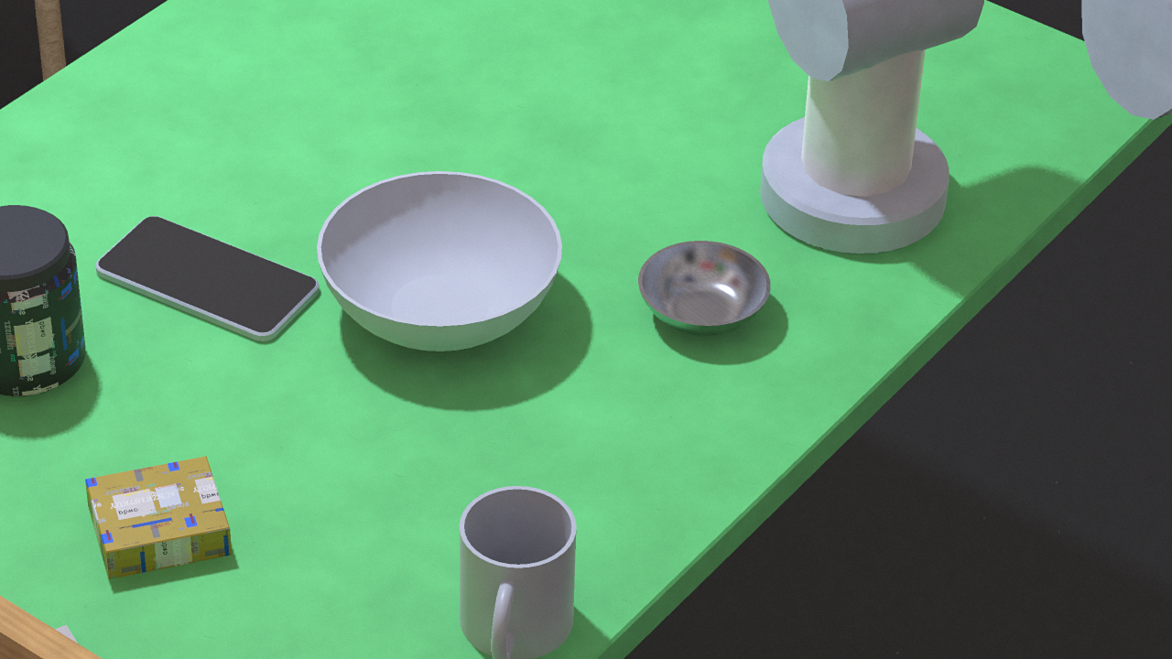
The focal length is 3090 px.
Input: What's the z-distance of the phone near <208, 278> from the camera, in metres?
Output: 2.27
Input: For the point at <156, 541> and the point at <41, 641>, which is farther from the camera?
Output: point at <156, 541>
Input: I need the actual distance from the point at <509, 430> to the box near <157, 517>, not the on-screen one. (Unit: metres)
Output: 0.26
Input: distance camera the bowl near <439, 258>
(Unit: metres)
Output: 2.29
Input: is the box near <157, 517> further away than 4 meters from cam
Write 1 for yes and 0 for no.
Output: 0
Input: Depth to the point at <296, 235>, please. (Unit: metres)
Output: 2.32
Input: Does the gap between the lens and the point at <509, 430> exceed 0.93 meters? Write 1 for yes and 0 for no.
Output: 1
